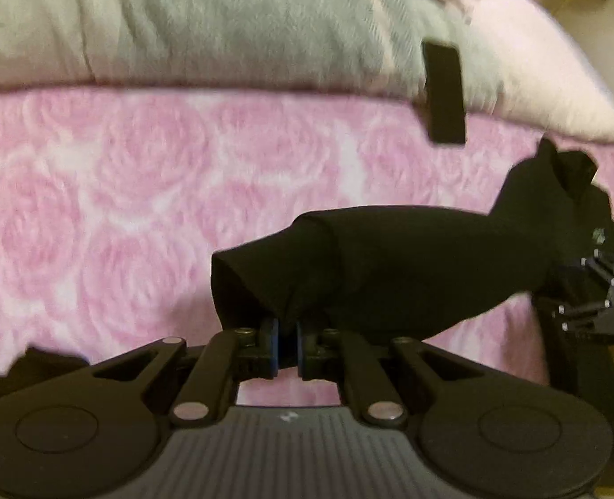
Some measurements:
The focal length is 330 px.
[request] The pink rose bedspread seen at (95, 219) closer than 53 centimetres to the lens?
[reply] yes
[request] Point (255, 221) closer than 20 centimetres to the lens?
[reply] no
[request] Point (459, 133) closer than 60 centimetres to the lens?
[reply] yes
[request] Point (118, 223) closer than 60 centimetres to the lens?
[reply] yes
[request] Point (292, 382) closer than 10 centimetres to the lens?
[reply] no
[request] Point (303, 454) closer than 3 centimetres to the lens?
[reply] no
